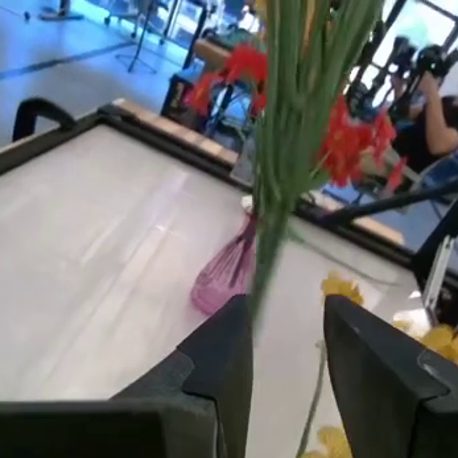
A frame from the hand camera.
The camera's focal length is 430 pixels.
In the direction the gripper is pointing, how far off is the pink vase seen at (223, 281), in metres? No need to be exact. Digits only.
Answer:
0.39
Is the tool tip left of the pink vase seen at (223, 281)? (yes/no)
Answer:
No.
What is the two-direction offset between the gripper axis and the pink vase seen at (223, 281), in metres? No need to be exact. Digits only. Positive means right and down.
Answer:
(-0.04, 0.18)
